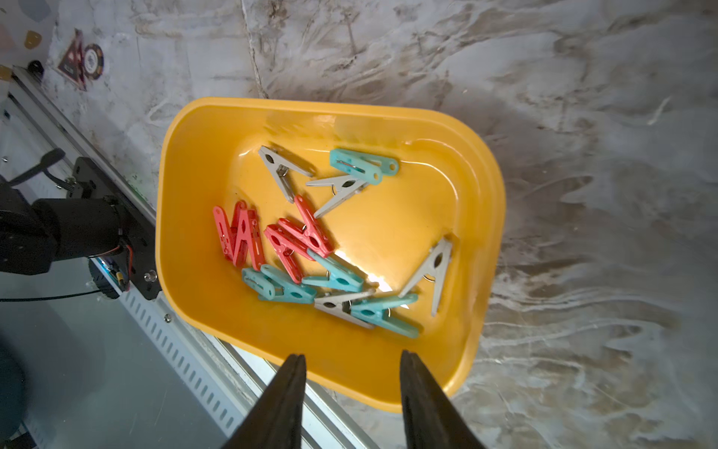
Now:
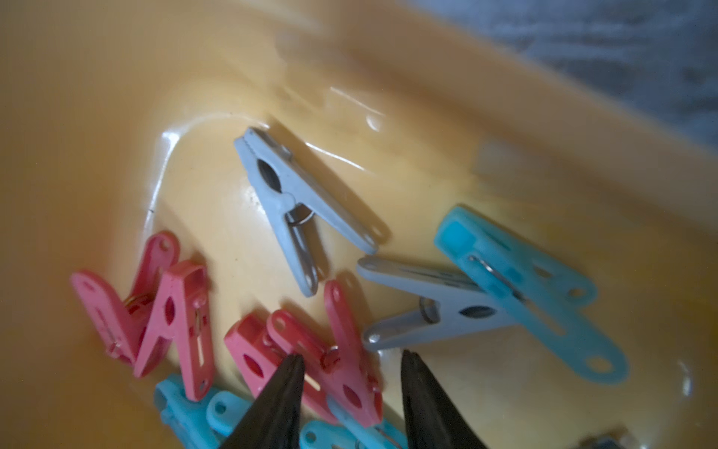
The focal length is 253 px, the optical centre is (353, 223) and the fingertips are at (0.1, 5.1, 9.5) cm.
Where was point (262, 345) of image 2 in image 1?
[278, 231]
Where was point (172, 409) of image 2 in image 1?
[247, 274]
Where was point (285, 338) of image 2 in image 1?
[287, 225]
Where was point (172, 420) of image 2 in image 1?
[248, 279]
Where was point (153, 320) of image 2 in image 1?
[238, 232]
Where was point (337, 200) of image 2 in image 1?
[295, 162]
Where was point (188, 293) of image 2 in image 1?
[249, 217]
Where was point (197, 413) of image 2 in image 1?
[258, 272]
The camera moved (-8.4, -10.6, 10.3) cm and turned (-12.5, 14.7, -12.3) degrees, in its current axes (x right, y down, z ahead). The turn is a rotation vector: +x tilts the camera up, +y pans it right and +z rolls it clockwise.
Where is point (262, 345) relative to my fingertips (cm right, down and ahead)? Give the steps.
Match in image 1: (278, 231)
Lens distortion: small
Without the rotation = (278, 231) rotated by (12.5, -14.7, 12.3) degrees = (203, 146)
Parallax in y = 146 - 345 = -199 px
Pixels from centre = 146 - 223 = -77 px
Depth = (focal length × move down - pixels from centre × move ahead) / parallax = (253 × (-10.6) - (-77) × 10.3) / (-199) = (-2681.8 - (-793.1)) / (-199) = -1888.7 / (-199) = 9.5 cm
Right of the camera ≈ -3.5 cm
Down from the camera ≈ 4.3 cm
From the fingertips = (right, down, depth) - fingertips = (-3.5, 4.3, 9.5) - (0.1, 5.1, 9.5) = (-3.6, -0.8, 0.0) cm
If I closed now, would that point be between the fingertips? maybe
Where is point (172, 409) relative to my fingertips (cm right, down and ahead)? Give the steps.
Match in image 1: (247, 274)
Lens distortion: small
Without the rotation = (247, 274) rotated by (12.5, -14.7, 12.3) degrees = (157, 187)
Parallax in y = 187 - 409 = -222 px
Pixels from centre = 187 - 223 = -36 px
Depth = (focal length × move down - pixels from centre × move ahead) / parallax = (253 × (-10.6) - (-36) × 10.3) / (-222) = (-2681.8 - (-370.8)) / (-222) = -2311 / (-222) = 10.4 cm
Right of the camera ≈ -7.5 cm
Down from the camera ≈ 7.2 cm
From the fingertips = (right, down, depth) - fingertips = (-7.5, 7.2, 10.4) - (0.1, 5.1, 9.5) = (-7.6, 2.1, 0.9) cm
If I closed now, would that point be between the fingertips? no
